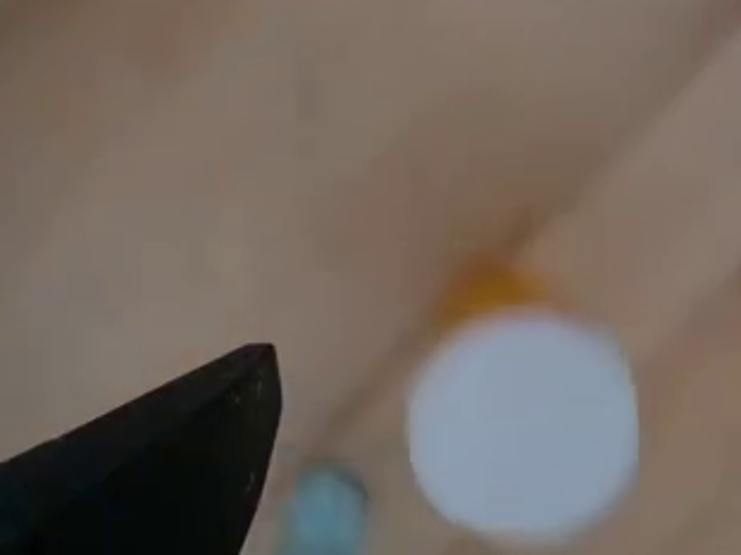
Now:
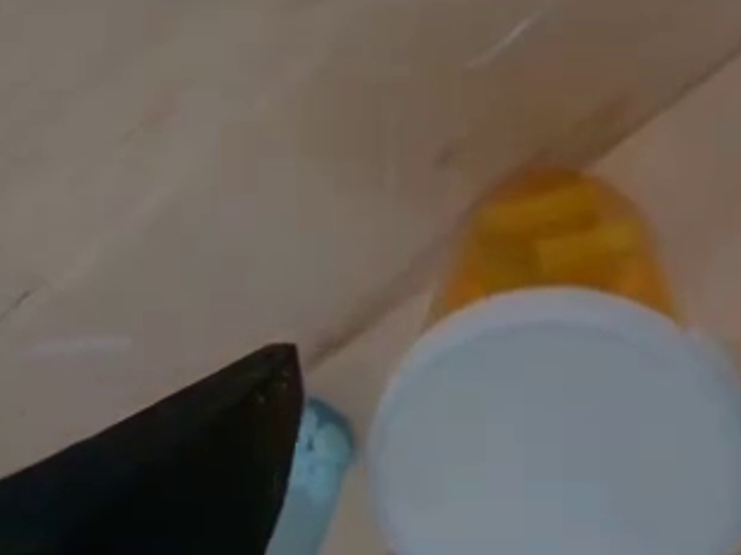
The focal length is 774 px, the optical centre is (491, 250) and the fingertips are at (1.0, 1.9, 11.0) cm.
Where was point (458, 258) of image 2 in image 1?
[433, 335]
